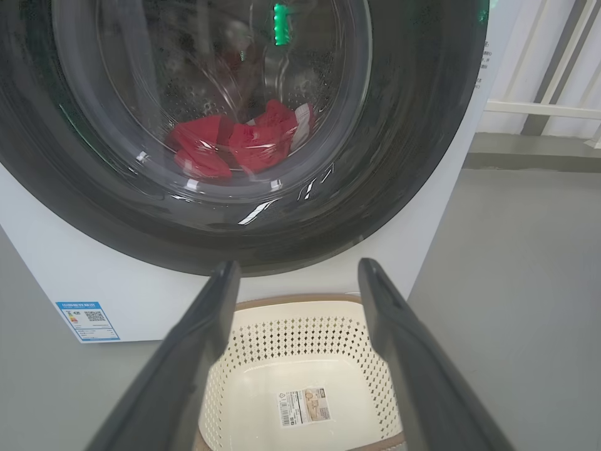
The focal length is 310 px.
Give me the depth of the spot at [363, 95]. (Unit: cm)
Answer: 31.2
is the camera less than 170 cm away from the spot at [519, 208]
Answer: yes
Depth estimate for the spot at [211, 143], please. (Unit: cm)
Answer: 41.0
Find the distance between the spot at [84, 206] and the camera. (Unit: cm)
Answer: 31.7
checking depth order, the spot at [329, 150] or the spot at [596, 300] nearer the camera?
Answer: spot at [329, 150]
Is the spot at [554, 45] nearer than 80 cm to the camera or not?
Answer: no
